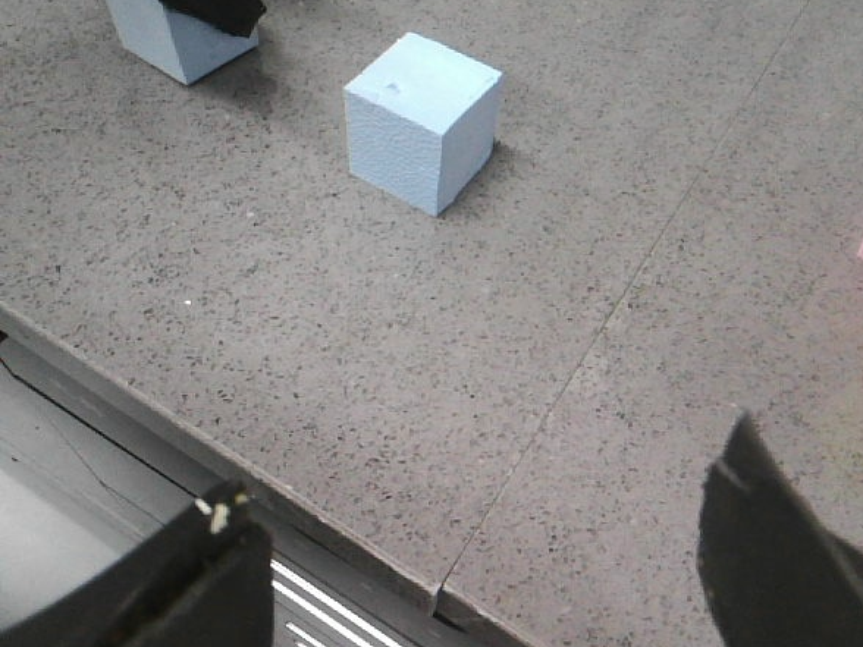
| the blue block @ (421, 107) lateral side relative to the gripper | Left. |
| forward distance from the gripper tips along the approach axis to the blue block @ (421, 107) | 280 mm. |
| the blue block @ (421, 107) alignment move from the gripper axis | 27 mm to the left / 48 mm up. |
